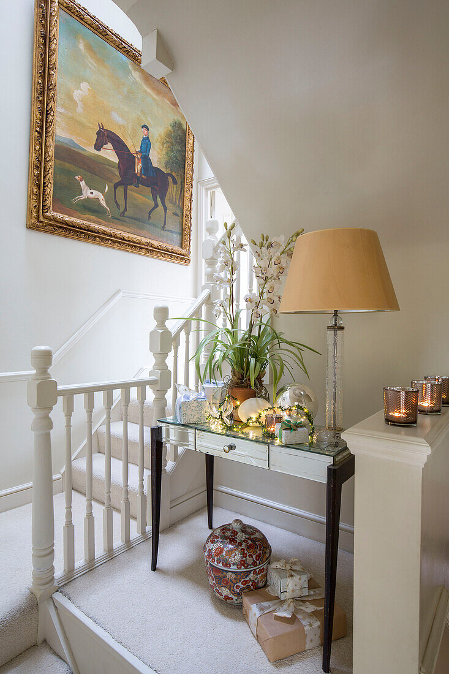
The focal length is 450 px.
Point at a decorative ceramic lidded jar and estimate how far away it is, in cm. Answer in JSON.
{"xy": [236, 560], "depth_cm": 188.5}
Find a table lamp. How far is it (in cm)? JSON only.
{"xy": [336, 292], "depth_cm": 155.4}
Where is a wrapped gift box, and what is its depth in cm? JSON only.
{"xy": [293, 626], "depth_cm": 168.8}
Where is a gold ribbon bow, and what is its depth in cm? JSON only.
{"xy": [290, 611], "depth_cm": 172.4}
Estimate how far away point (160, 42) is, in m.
1.96
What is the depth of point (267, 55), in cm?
181.3
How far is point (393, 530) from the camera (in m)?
1.34
